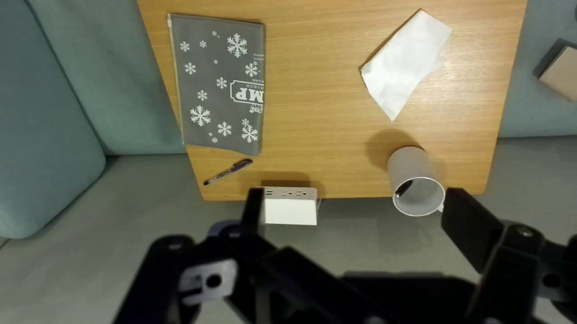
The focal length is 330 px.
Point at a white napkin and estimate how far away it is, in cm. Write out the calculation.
Position in the image: (403, 62)
Endpoints: (384, 45), (424, 77)
Apparent size = √((424 − 384)² + (77 − 45)²) = 51 px
True size ≈ 9.7 cm
Depth = focal length × true size / apparent size = 330 × 9.7 / 51 = 62.8 cm
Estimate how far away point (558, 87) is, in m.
0.795
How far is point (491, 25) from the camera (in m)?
0.549
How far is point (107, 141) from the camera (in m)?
1.070
